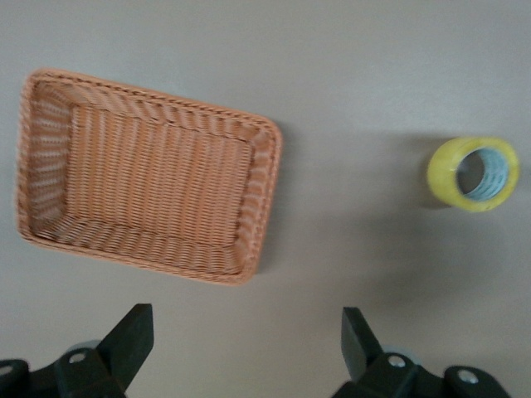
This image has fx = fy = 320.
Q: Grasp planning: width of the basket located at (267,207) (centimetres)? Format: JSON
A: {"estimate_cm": 24.6}
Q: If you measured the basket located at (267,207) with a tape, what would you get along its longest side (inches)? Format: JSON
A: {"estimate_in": 13.6}
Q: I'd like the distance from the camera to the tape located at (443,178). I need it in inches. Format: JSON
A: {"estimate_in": 18.8}
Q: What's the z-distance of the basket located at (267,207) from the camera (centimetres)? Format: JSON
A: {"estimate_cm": 44.7}
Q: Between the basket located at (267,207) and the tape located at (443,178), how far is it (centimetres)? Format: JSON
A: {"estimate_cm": 26.8}
